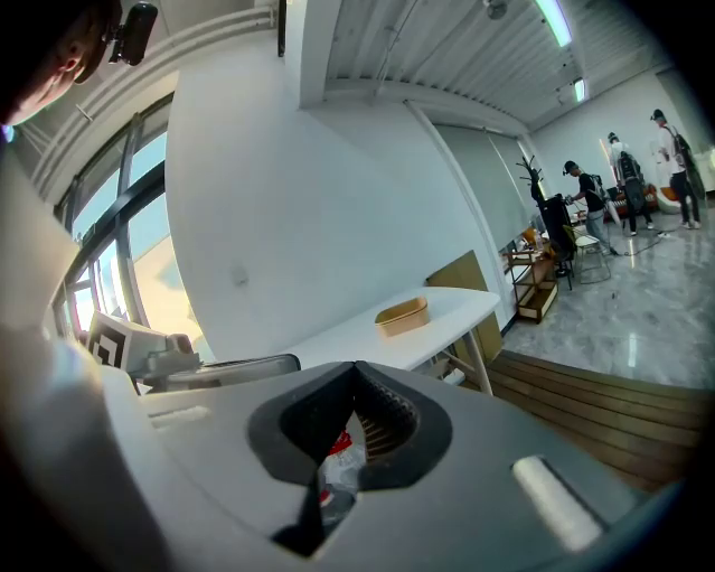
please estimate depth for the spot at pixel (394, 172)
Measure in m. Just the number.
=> 1.117
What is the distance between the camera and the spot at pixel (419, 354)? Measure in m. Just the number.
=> 0.332
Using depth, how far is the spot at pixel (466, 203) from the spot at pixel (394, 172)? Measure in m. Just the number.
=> 0.753
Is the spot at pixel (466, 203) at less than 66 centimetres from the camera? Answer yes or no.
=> No
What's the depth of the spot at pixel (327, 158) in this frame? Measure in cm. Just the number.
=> 99.0
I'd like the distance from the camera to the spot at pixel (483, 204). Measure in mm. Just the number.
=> 1616
